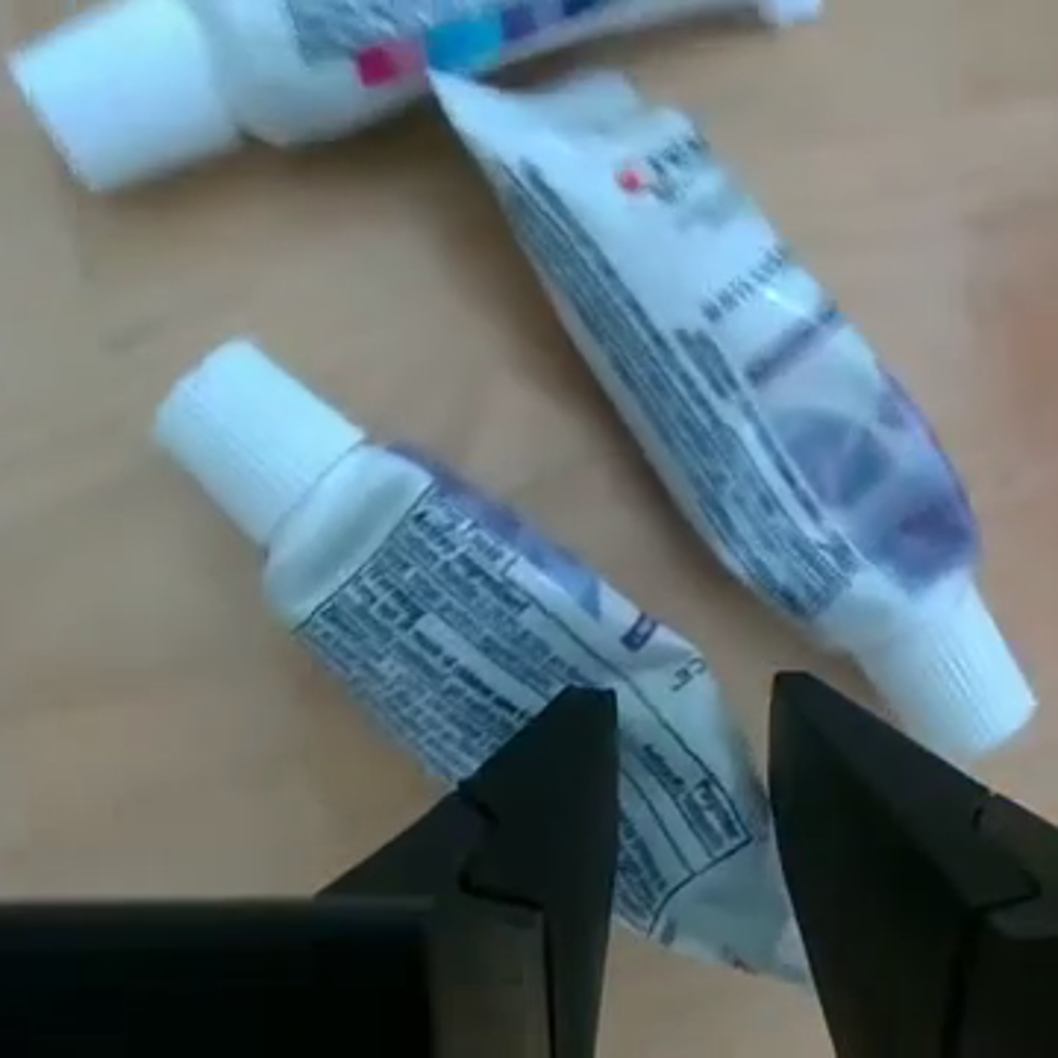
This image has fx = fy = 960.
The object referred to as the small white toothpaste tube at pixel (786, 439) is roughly 3.9 inches long.
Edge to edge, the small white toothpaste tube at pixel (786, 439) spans 1.1 inches.
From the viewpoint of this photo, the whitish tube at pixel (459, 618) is 4.0 inches away.
